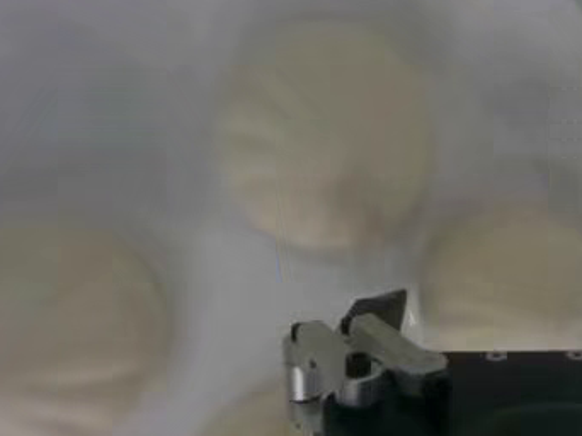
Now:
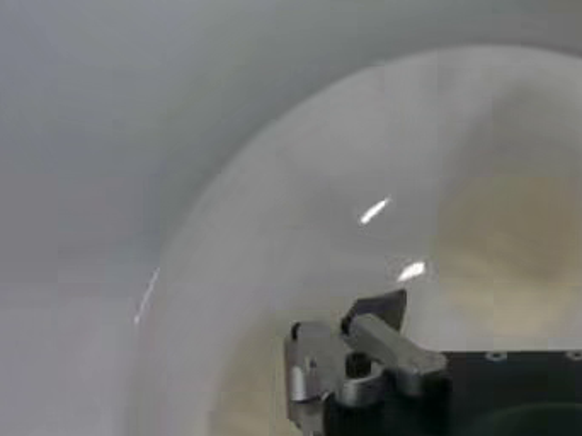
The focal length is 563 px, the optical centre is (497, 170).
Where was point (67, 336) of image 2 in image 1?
out of view
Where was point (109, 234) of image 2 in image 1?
out of view
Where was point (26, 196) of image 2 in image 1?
out of view
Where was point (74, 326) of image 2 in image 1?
out of view
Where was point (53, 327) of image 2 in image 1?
out of view
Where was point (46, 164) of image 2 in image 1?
out of view
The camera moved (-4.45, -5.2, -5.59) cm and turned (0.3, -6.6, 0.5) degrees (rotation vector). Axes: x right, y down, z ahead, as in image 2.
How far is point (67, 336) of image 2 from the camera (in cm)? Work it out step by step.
Same point in image 1: out of view, so can't triangulate
Depth by eye ≈ 22.9 cm
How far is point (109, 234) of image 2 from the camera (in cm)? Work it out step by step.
Same point in image 1: out of view, so can't triangulate
Depth by eye ≈ 23.1 cm
